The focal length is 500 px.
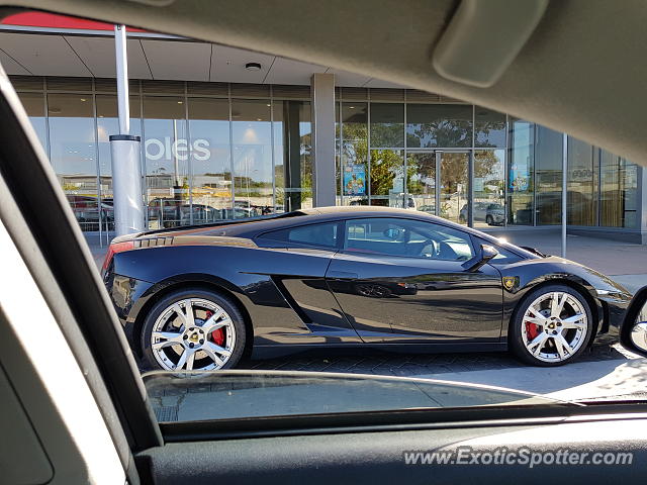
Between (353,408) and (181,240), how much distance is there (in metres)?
2.85

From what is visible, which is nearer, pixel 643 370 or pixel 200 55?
pixel 643 370

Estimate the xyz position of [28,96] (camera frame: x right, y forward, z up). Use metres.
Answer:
(-8.75, 14.80, 4.34)

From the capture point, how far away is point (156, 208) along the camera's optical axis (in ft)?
52.1

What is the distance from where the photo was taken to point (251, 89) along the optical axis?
15781 mm

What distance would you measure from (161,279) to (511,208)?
16.7 metres

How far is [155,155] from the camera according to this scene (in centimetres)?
1575

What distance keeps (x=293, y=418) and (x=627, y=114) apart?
1474 mm

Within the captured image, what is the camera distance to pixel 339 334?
167 inches

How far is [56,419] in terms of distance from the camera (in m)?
1.13

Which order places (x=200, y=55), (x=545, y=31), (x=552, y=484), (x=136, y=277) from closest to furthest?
1. (x=545, y=31)
2. (x=552, y=484)
3. (x=136, y=277)
4. (x=200, y=55)

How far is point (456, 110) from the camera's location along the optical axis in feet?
56.1

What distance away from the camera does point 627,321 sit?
1.67 m

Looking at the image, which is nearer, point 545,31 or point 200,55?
point 545,31

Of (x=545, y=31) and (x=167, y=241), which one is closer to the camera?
(x=545, y=31)

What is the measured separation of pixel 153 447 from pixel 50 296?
659 millimetres

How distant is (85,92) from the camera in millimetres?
15125

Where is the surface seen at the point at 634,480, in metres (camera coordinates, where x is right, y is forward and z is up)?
(0.99, 1.59, -0.76)

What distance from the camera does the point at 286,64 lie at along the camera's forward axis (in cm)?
1195

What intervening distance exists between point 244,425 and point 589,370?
3.81 metres

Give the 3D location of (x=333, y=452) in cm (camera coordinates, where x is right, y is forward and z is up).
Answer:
(3, 162, -68)

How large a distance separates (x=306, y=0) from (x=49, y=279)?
92 centimetres

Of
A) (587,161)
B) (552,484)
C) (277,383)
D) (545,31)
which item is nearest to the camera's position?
(545,31)
